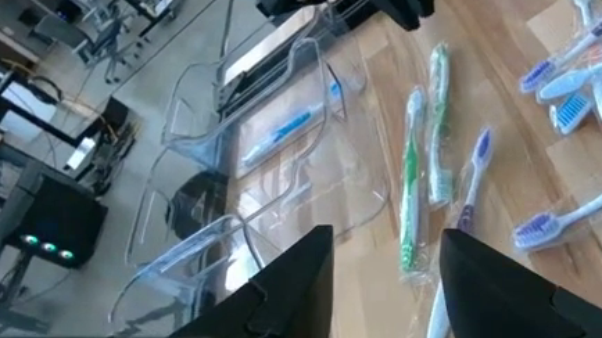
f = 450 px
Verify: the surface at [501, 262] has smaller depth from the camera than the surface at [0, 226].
yes
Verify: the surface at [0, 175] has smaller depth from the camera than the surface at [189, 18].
yes
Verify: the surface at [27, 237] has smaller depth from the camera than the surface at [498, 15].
no
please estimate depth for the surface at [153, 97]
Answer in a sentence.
The surface at [153, 97] lies at roughly 4.46 meters from the camera.
